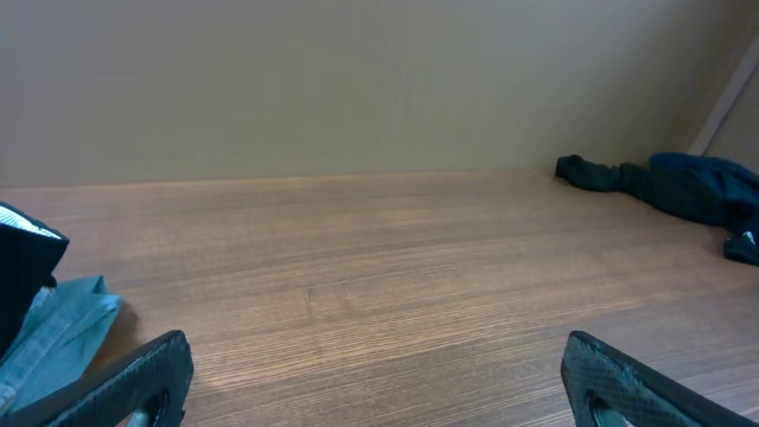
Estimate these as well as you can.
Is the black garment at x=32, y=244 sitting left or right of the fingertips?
Going by the photo, left.
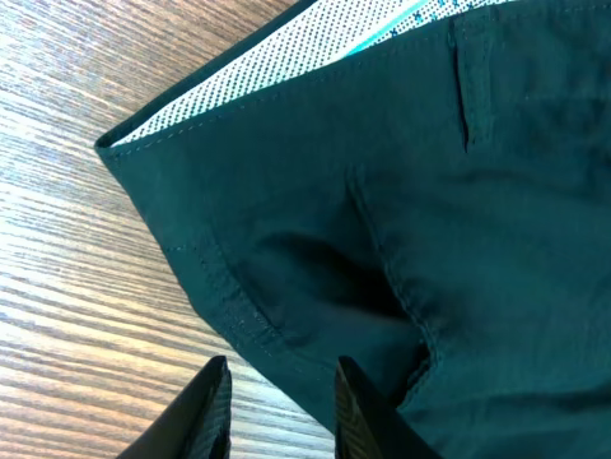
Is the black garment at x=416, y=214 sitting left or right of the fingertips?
Going by the photo, right.
